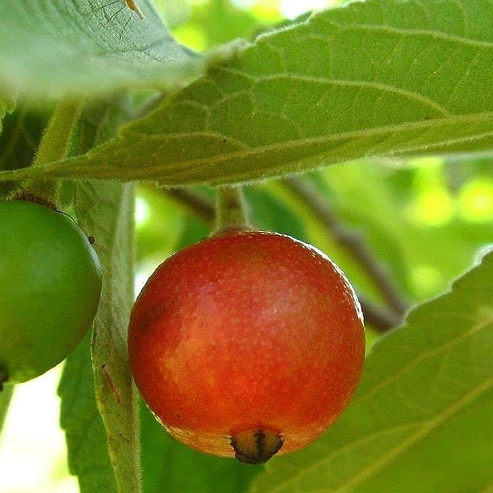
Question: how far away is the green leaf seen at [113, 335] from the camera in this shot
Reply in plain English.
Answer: The photo places the green leaf seen at [113, 335] at a depth of 3.6 in.

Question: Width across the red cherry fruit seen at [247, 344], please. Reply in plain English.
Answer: The red cherry fruit seen at [247, 344] is roughly 0.5 in across.

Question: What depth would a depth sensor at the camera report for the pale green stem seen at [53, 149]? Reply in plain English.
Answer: The estimated depth of the pale green stem seen at [53, 149] from the camera is 3.6 in.

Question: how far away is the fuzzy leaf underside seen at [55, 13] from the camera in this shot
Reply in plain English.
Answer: Looking through the camera, the fuzzy leaf underside seen at [55, 13] is about 3.1 in away.

